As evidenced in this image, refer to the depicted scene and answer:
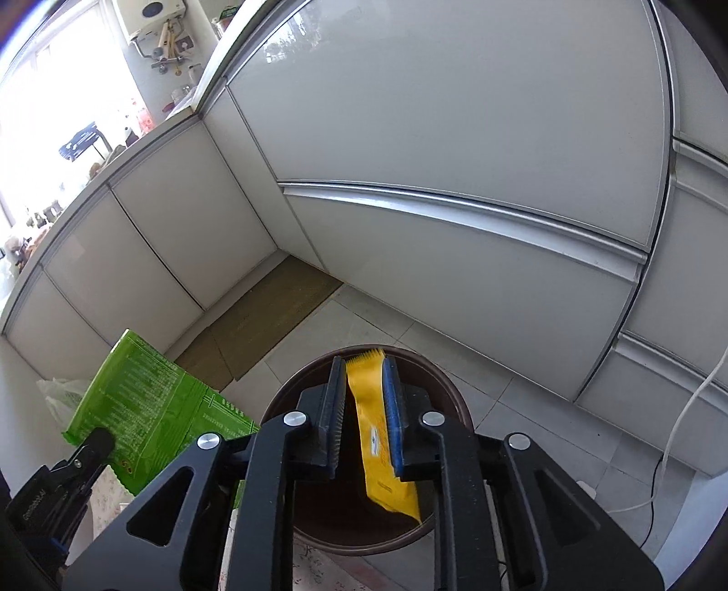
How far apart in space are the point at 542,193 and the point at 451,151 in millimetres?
103

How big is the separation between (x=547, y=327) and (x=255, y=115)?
65.9cm

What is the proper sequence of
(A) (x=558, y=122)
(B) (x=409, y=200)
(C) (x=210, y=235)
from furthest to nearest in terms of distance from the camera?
(C) (x=210, y=235) > (B) (x=409, y=200) > (A) (x=558, y=122)

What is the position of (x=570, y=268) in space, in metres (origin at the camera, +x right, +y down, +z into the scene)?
(0.212, -0.029, 0.230)

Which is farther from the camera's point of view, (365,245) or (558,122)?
(365,245)

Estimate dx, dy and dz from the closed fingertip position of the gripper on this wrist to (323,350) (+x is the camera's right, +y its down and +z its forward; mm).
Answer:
(-115, 114, 641)

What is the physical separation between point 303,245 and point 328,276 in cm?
19.4

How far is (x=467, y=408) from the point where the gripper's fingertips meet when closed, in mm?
176

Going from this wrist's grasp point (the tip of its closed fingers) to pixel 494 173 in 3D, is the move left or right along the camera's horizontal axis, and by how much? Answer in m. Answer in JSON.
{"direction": "right", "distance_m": 0.126}

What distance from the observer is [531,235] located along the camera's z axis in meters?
0.248

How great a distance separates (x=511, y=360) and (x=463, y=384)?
0.160 m

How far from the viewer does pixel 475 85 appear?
175 millimetres

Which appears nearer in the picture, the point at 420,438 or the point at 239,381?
the point at 420,438

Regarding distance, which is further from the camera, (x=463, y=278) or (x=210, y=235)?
(x=210, y=235)

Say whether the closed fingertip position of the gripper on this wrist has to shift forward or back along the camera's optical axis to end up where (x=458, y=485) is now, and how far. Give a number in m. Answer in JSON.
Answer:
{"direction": "back", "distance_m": 0.080}

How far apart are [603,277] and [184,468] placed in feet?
1.067

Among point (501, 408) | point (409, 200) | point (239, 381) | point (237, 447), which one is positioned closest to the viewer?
point (237, 447)

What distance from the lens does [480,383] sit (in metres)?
0.543

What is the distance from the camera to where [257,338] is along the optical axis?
0.903m

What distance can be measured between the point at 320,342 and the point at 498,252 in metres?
0.600

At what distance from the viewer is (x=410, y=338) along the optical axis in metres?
0.698

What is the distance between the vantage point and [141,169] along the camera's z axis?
0.646m

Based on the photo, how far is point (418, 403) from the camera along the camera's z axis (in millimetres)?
86

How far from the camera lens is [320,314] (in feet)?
2.879

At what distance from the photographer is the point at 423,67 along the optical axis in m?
0.192

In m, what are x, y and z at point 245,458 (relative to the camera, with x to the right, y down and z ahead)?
(-0.033, 0.045, 0.065)

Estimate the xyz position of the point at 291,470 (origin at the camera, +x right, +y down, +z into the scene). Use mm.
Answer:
(-19, 46, 63)
